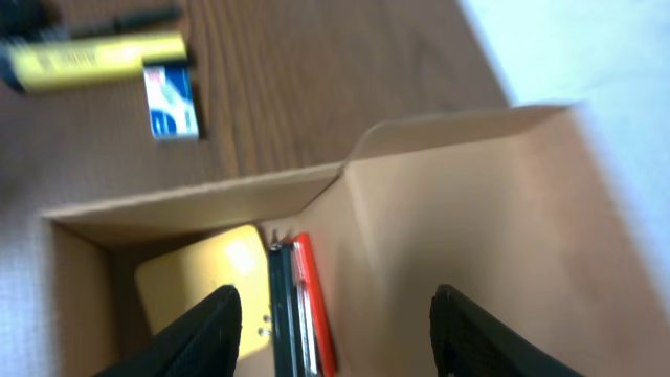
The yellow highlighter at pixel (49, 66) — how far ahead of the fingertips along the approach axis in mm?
165
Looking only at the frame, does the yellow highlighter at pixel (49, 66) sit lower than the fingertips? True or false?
false
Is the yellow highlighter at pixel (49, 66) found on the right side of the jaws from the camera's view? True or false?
false
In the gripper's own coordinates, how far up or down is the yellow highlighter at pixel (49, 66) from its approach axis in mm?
up by 51
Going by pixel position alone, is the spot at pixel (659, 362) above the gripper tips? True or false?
false
